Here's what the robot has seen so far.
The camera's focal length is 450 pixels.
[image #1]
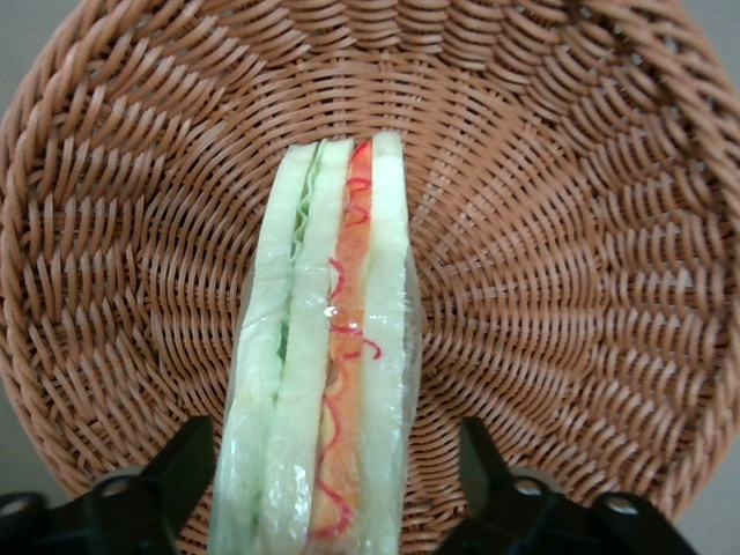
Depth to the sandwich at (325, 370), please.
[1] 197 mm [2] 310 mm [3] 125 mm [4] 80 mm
[3] 125 mm
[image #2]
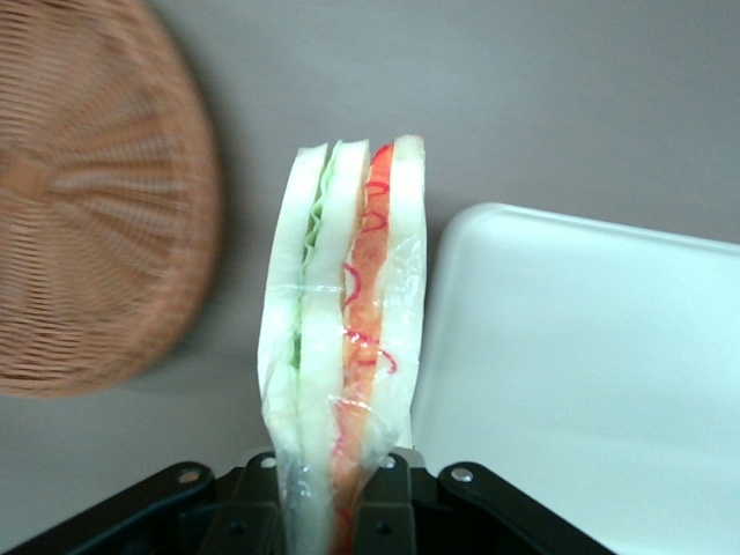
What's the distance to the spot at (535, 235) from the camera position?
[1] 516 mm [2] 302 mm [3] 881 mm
[2] 302 mm
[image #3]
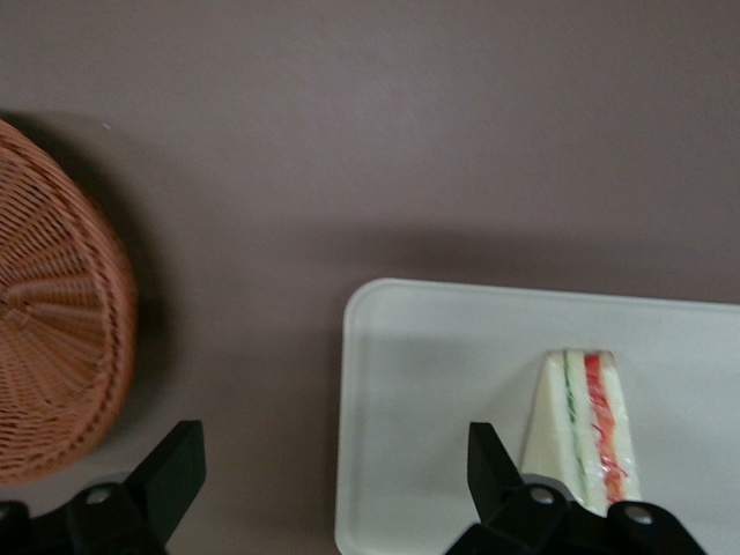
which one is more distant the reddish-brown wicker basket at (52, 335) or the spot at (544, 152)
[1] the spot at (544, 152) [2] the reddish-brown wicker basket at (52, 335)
[2] the reddish-brown wicker basket at (52, 335)
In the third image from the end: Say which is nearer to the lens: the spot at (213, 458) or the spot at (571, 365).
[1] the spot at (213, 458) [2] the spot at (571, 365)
[1] the spot at (213, 458)
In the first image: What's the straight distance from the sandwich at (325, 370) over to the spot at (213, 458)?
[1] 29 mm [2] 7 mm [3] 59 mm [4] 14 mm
[3] 59 mm
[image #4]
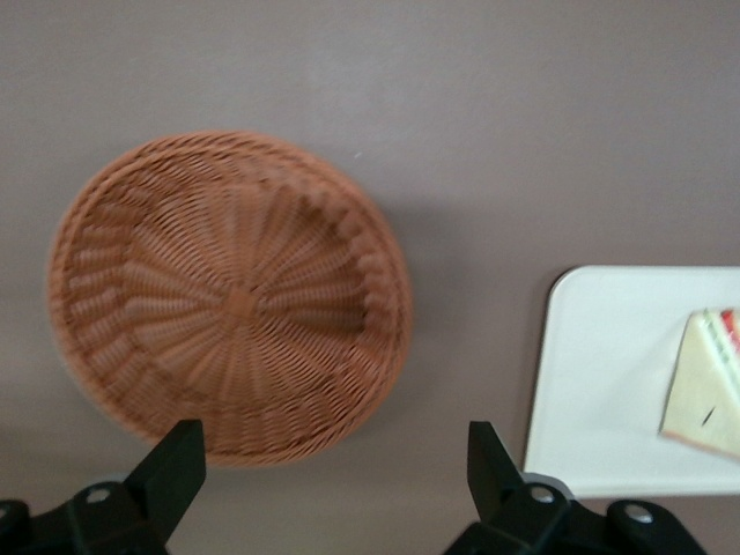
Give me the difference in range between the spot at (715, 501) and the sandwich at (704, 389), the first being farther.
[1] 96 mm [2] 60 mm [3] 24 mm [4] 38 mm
[1] 96 mm
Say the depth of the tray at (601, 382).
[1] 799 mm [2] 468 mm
[2] 468 mm
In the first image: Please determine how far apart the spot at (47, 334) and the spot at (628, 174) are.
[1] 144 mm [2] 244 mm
[2] 244 mm
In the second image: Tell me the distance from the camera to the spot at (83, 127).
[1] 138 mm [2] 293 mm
[2] 293 mm
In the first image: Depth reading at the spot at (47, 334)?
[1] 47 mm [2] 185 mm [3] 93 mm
[2] 185 mm
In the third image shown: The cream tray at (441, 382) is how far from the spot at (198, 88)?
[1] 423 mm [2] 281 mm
[2] 281 mm
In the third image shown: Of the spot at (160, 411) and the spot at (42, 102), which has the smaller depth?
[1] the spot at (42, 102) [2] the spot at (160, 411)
[1] the spot at (42, 102)
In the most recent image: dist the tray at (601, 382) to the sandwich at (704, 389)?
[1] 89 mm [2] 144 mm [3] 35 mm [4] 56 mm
[1] 89 mm
